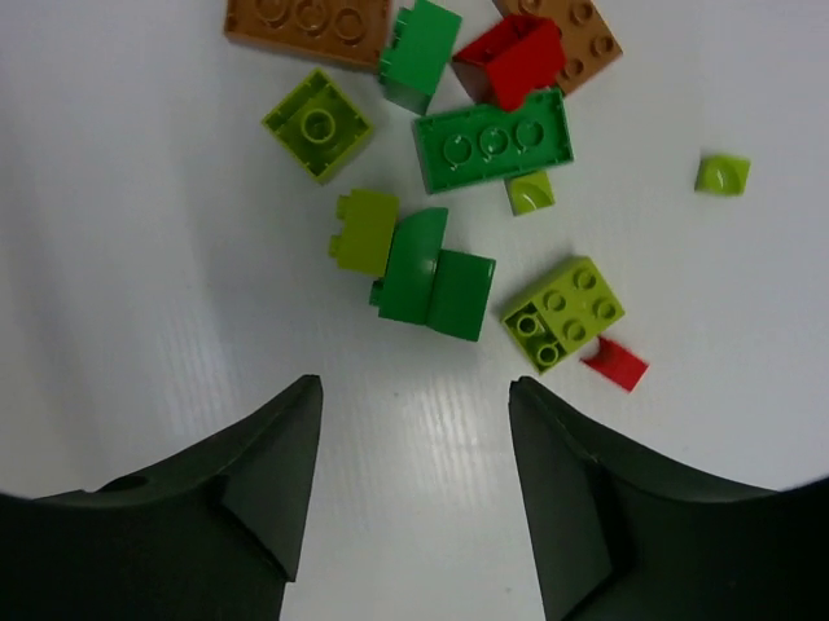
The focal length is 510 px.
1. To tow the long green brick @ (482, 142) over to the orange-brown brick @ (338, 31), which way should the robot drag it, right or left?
Left
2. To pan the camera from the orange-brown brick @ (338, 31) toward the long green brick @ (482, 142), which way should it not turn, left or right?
Left
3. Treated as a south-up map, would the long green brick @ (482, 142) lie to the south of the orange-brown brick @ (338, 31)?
No
